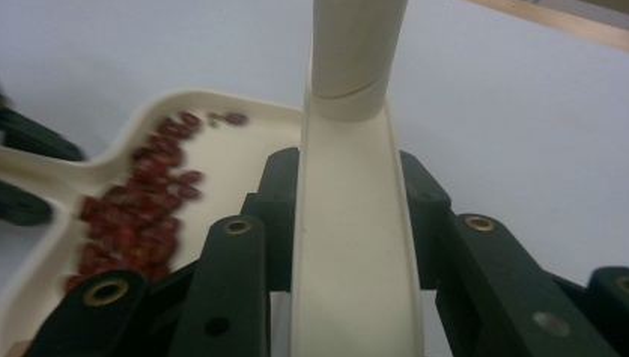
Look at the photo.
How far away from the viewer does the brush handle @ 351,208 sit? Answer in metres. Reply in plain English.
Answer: By my estimate, the brush handle @ 351,208 is 0.077 metres from the camera.
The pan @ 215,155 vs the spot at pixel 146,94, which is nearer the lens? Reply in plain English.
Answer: Looking at the pan @ 215,155 and the spot at pixel 146,94, the camera sits closer to the pan @ 215,155.
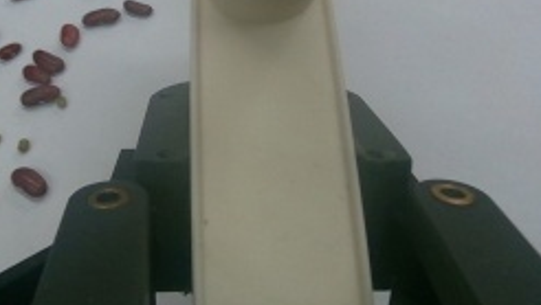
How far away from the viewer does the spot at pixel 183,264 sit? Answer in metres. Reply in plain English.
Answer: By my estimate, the spot at pixel 183,264 is 0.079 metres from the camera.
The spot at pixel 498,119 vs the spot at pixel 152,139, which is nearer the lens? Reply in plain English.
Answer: Looking at the spot at pixel 498,119 and the spot at pixel 152,139, the camera sits closer to the spot at pixel 152,139.
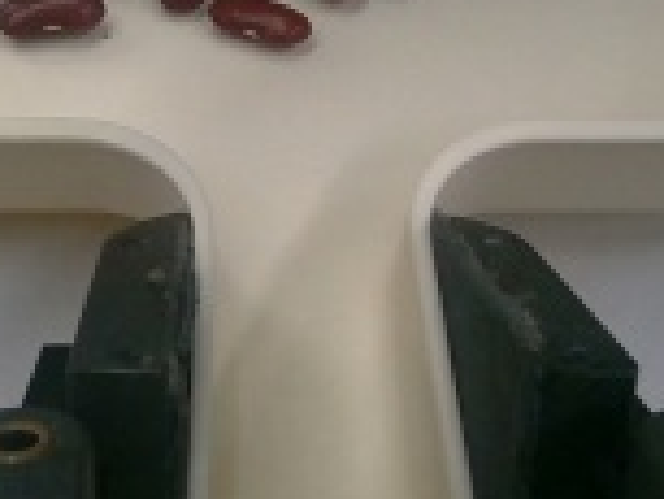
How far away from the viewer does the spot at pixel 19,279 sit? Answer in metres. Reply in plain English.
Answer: By my estimate, the spot at pixel 19,279 is 0.127 metres from the camera.
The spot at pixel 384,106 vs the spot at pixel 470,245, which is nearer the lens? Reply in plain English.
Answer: Looking at the spot at pixel 384,106 and the spot at pixel 470,245, the camera sits closer to the spot at pixel 470,245.
